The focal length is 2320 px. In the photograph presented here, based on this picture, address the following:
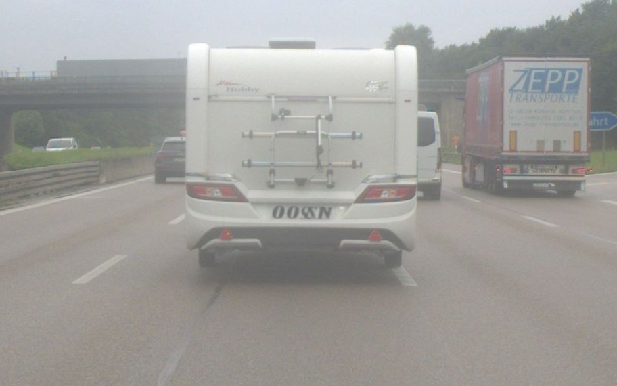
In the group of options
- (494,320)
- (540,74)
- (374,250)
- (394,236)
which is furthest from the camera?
(540,74)

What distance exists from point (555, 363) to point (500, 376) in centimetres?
104

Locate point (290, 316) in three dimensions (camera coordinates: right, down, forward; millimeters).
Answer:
(-156, 1049, 19845)

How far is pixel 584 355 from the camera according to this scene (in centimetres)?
1661

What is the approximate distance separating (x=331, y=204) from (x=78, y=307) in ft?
11.3

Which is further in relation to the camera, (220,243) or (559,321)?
(220,243)

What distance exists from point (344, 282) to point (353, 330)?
19.0ft

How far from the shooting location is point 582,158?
213 ft

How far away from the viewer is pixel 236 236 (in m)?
22.8

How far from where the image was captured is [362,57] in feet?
76.1

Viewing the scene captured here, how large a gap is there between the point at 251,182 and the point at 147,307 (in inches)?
112

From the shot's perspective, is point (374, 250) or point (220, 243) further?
point (374, 250)

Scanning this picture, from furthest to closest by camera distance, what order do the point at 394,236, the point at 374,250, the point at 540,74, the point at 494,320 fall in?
1. the point at 540,74
2. the point at 374,250
3. the point at 394,236
4. the point at 494,320

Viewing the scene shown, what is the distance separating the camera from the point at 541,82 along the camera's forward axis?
64498 mm

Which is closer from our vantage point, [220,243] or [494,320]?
[494,320]

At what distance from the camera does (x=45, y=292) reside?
2255cm

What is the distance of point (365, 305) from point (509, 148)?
4832 cm

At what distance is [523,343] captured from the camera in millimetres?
17425

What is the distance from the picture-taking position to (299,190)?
23100 millimetres

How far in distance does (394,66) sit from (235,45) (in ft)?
5.31

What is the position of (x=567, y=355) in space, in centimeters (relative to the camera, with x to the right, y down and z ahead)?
(186, 116, 1661)

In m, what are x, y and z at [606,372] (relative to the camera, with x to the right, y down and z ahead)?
(1.97, 1.18, 15.30)

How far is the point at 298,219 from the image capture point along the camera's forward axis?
75.3 ft
